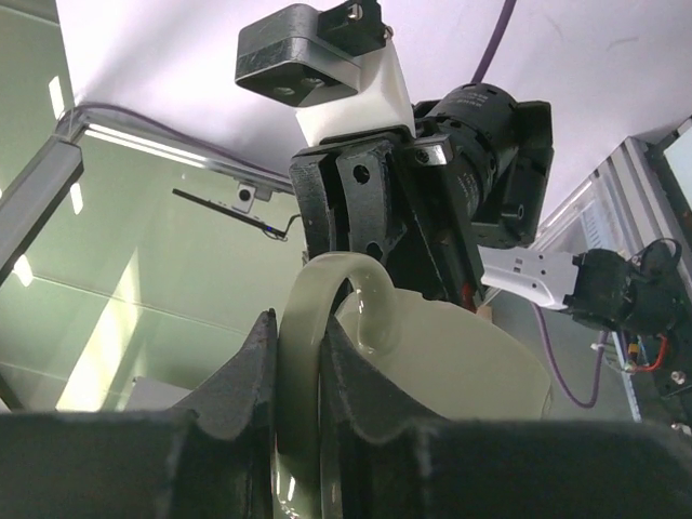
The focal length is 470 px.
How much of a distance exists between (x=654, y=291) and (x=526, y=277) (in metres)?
0.166

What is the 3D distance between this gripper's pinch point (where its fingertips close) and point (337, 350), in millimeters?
48

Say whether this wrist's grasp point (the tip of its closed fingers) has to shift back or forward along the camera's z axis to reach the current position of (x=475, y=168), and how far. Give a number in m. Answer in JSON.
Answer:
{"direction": "forward", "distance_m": 0.091}

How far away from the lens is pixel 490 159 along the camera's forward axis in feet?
0.830

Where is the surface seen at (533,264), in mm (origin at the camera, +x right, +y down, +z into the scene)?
(216, 6, 562)

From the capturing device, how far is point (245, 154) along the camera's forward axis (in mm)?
869

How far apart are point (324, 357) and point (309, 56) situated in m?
0.122

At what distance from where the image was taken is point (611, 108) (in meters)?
0.742

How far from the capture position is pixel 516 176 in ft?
1.028

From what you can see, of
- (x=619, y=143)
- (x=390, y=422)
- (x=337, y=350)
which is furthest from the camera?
(x=619, y=143)

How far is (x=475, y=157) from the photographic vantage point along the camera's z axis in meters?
0.242

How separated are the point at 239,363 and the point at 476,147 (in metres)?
0.193

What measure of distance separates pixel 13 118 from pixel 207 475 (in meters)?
1.255

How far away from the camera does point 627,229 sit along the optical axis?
2.337 ft

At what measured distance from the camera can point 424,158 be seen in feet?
0.641

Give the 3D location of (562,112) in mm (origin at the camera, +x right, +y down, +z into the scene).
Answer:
(337, -229, 757)

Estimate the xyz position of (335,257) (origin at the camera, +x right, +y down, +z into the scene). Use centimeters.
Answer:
(-0.3, 0.0, 13.2)

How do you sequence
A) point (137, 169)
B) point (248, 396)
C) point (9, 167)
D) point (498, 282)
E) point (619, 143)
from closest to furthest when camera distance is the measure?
point (248, 396)
point (498, 282)
point (619, 143)
point (137, 169)
point (9, 167)

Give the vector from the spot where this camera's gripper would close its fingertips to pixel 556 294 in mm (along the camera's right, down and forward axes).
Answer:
(255, 24, 409)

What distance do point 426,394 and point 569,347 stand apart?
704mm

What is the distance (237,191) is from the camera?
0.897m

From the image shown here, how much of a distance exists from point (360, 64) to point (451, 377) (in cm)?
12.8

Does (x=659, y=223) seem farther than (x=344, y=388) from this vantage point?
Yes

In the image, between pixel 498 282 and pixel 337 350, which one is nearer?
pixel 337 350

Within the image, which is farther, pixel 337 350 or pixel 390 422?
pixel 337 350

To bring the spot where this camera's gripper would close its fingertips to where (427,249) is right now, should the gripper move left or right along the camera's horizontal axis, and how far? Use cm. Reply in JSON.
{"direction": "right", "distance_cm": 5.0}

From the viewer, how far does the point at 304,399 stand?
0.077m
